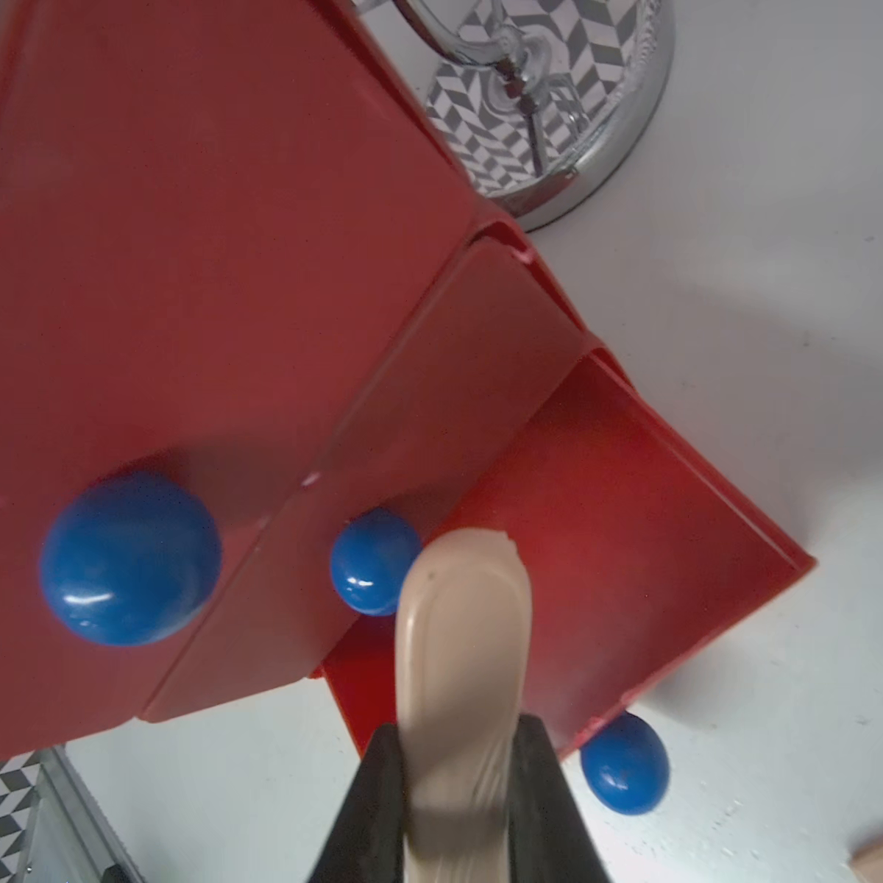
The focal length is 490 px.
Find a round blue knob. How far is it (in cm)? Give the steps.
Position in the image: (128, 568)
Edges: (64, 511), (197, 612)
Apparent span = √((197 − 64)² + (612 − 511)²) = 167 px
Real span ≈ 3.2 cm
Distance = focal length × real span / apparent span = 490 × 3.2 / 167 = 9.4 cm
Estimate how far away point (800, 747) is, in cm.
17.7
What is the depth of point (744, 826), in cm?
18.3
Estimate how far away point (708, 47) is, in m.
0.235
